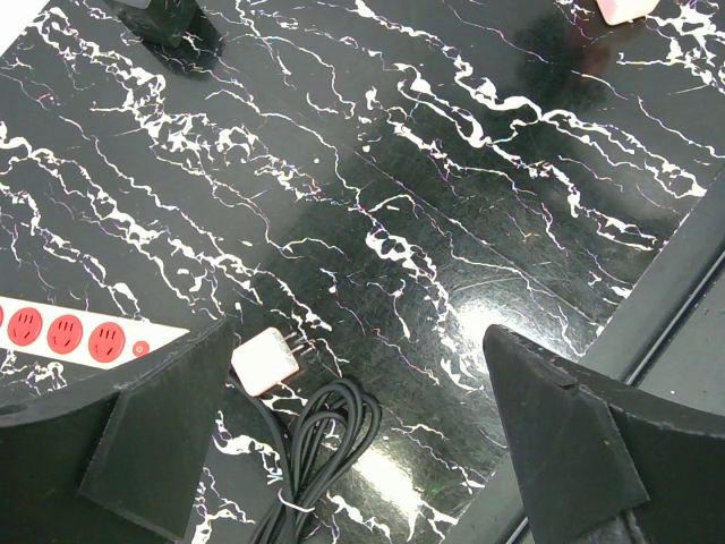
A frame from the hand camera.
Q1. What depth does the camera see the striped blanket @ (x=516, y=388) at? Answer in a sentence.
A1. I'd need a view that shows the striped blanket, and this one doesn't.

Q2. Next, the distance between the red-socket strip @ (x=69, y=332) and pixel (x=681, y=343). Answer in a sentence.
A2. Pixel (x=681, y=343) lies at a distance from the red-socket strip @ (x=69, y=332) of about 0.514 metres.

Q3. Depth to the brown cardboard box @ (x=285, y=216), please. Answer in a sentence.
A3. The camera can't see the brown cardboard box from here.

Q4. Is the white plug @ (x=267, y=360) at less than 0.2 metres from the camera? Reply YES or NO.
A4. NO

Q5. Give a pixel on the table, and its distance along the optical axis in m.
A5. (x=476, y=170), 0.393 metres

